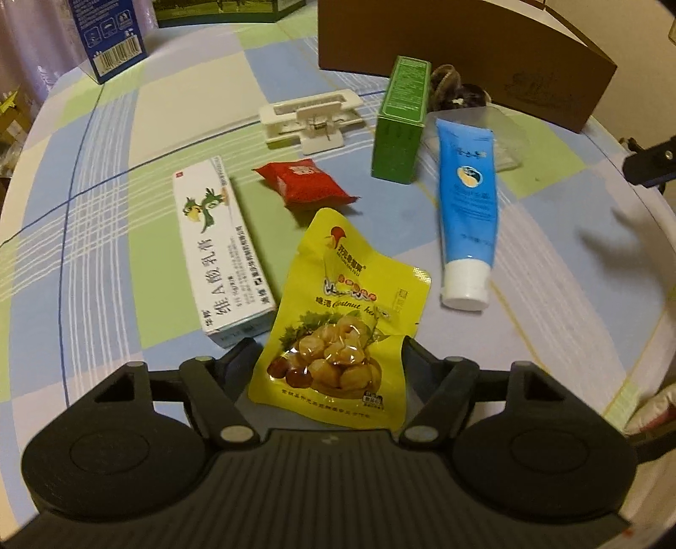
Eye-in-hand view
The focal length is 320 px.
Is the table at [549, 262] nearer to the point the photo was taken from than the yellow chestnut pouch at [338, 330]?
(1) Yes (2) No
2
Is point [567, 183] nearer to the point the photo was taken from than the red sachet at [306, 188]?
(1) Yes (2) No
2
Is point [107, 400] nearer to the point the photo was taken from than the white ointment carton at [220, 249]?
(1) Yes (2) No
1
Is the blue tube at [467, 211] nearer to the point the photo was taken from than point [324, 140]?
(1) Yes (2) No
1
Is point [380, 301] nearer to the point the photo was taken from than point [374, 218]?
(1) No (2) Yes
2
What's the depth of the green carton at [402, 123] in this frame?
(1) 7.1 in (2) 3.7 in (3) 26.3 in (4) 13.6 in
1
